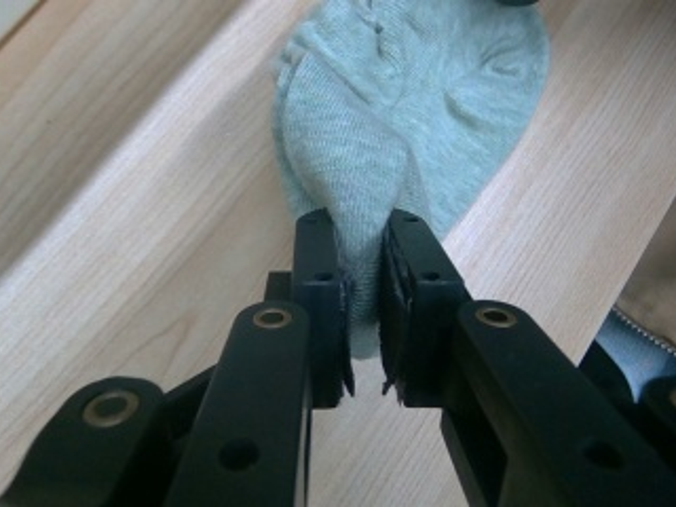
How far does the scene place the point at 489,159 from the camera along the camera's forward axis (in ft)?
0.540

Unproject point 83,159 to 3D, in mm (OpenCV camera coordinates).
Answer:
(-76, -28, 133)

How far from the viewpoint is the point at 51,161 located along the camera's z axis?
0.130 m

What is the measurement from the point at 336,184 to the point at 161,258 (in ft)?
0.201

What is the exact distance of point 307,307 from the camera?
0.081 meters

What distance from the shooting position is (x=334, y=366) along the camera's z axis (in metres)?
0.083

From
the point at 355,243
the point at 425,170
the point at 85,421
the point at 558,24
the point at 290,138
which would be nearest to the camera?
the point at 85,421

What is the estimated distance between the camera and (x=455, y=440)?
0.248 feet

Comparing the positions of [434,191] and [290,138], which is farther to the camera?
[434,191]

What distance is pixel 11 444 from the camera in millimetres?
123

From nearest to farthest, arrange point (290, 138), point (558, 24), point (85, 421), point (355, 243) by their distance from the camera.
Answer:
point (85, 421), point (355, 243), point (290, 138), point (558, 24)

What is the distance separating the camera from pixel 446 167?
158mm

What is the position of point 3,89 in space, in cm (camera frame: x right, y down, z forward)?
(-9.7, -4.8, 12.8)

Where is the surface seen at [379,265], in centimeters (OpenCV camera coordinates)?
(0.9, 0.3, 10.4)

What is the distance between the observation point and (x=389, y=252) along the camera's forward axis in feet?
0.320

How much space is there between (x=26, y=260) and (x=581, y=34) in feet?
0.706

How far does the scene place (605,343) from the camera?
23.4cm

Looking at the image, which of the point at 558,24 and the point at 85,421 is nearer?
the point at 85,421

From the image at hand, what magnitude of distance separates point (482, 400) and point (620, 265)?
5.88 inches

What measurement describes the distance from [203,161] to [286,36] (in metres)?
0.051

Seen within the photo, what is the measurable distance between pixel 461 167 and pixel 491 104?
25 mm

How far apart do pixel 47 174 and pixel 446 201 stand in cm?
12.6

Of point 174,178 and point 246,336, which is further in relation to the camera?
point 174,178
